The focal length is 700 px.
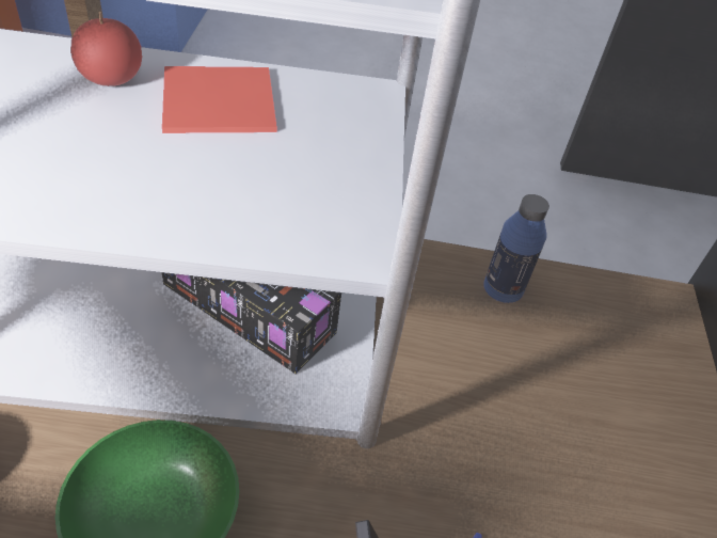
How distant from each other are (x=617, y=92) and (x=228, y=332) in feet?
4.89

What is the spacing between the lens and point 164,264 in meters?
0.52

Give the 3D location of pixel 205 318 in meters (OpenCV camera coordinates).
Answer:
(-0.163, 0.053, 0.749)

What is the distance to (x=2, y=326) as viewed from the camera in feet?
2.35

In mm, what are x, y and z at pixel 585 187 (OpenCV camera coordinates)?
(661, -238, 2022)

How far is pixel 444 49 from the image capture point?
1.215ft

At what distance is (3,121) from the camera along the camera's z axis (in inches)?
23.77

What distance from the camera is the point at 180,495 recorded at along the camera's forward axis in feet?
2.05

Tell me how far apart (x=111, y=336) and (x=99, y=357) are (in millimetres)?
26

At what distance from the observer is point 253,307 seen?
68.5cm

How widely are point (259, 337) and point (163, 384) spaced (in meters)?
0.10

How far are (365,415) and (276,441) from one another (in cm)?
9.7

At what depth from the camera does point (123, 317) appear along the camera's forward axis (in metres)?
0.74

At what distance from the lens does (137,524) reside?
23.75 inches

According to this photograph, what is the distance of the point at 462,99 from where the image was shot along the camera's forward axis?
227.2cm

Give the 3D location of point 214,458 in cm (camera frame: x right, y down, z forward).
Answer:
(-12.9, 17.0, 62.9)
